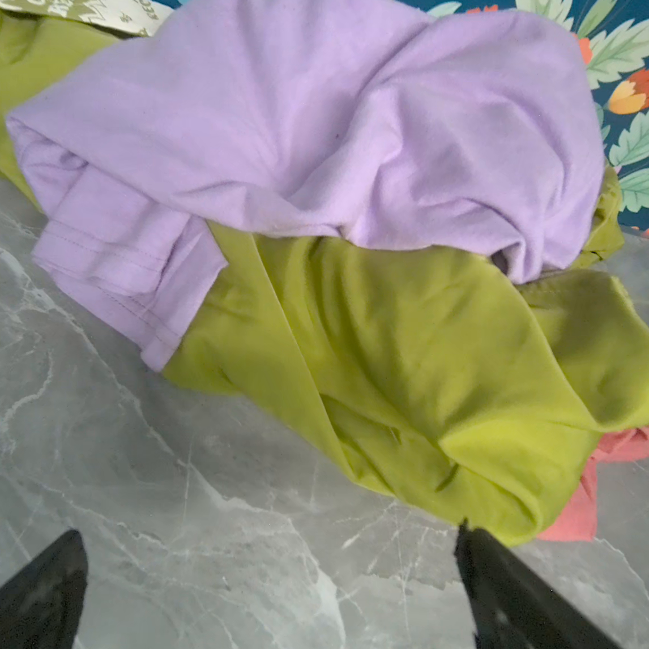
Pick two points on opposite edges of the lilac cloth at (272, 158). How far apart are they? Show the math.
Physical size ≈ 30.3 cm
Edge pixels: (46, 213), (587, 83)
Size in the image = sqrt((587 - 46)^2 + (213 - 83)^2) = 556 px
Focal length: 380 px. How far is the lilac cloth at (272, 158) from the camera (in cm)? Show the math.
Depth = focal length * physical size / size in the image = 380 * 30.3 / 556 = 20.7 cm
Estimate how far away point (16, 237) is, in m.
0.23
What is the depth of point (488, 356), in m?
0.16
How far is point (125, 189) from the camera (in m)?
0.20
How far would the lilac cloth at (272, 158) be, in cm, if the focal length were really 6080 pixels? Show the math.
Depth = focal length * physical size / size in the image = 6080 * 30.3 / 556 = 331.3 cm
